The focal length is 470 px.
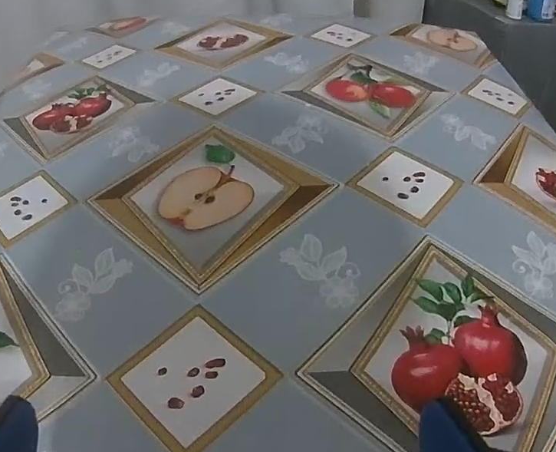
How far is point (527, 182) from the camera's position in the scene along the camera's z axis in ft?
1.129

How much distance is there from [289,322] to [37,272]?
0.168 m

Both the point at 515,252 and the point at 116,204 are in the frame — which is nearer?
the point at 515,252

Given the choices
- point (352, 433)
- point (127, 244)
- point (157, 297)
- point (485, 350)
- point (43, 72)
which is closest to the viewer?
point (352, 433)

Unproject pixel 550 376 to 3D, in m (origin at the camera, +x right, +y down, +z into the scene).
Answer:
(0.154, 0.078, 0.221)

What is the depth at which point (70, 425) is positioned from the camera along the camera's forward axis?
206 millimetres

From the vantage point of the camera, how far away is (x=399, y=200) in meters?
0.326

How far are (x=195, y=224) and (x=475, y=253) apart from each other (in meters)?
0.186

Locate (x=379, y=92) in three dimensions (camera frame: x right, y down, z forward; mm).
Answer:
(100, -130, 442)

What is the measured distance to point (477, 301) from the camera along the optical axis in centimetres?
26.1

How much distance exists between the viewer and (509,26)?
34.35 inches

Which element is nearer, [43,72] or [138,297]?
[138,297]

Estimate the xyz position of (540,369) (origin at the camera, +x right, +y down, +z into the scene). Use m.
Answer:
(0.148, 0.075, 0.225)

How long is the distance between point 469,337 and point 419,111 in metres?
0.241

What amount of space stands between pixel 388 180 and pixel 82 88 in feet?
1.150

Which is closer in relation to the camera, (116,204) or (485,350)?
(485,350)

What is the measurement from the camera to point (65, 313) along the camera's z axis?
0.258 m

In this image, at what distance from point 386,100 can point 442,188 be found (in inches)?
5.20

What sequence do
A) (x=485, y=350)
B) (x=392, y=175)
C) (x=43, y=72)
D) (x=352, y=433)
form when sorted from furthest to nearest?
(x=43, y=72), (x=392, y=175), (x=485, y=350), (x=352, y=433)

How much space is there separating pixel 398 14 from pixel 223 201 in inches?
39.85

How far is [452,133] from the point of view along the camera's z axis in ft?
1.282

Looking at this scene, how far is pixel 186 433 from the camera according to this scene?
0.677 ft

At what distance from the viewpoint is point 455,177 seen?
1.136ft
